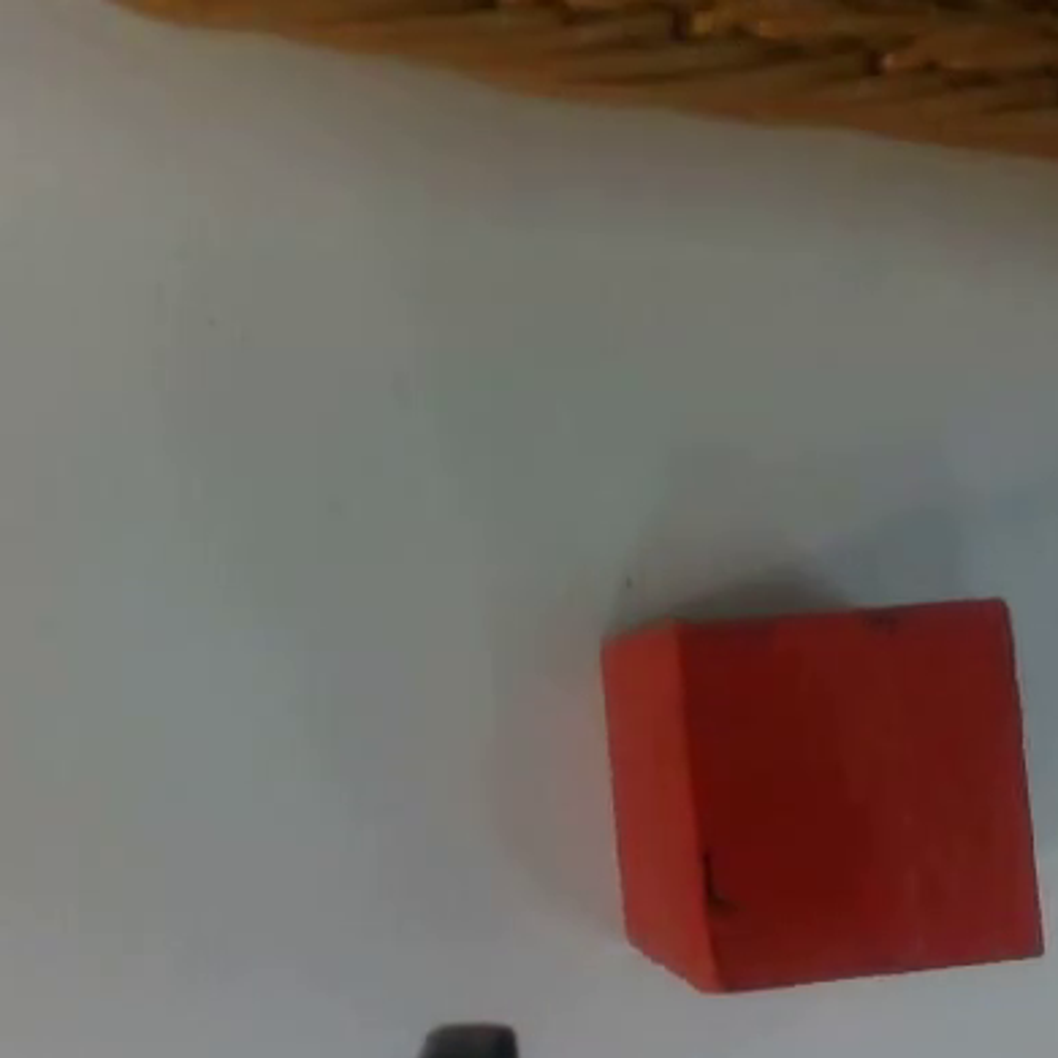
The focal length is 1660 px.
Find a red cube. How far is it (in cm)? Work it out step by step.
Pixel: (817, 771)
Opposite edges: (802, 616), (839, 978)
Apparent span = √((839 - 802)² + (978 - 616)²) = 364 px
True span ≈ 4.8 cm
Depth = focal length · true span / apparent span = 1660 · 4.8 / 364 = 21.9 cm
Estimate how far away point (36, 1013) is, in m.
0.249
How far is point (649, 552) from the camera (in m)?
0.269
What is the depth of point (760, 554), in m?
0.272
